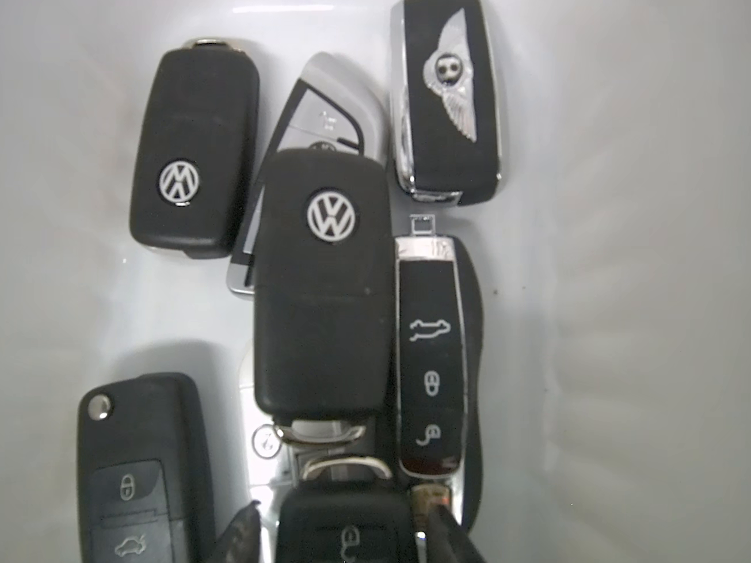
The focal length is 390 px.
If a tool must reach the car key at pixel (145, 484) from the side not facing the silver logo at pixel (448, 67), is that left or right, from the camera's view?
left
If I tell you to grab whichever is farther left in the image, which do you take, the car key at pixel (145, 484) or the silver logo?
the car key
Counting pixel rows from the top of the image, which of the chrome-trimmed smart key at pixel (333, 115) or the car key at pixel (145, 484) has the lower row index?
the chrome-trimmed smart key
